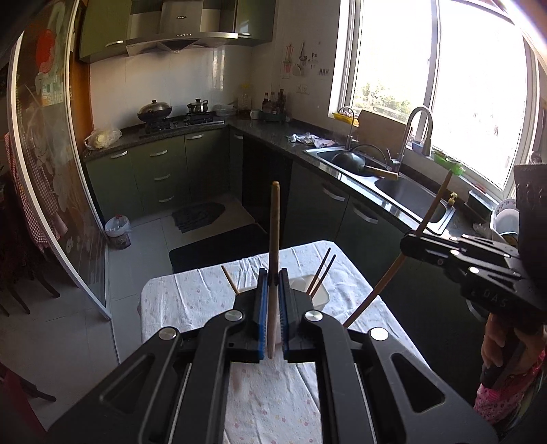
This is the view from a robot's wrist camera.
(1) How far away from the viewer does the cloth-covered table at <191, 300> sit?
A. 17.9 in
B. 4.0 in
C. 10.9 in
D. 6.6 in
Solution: A
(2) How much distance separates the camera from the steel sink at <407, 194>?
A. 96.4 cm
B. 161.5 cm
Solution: A
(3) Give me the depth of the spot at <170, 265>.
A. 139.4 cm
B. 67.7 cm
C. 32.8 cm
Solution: A
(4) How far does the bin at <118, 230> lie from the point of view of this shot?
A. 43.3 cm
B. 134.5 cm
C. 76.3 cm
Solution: B
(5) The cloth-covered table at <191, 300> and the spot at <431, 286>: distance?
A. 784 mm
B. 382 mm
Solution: A
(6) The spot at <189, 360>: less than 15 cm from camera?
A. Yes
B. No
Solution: A
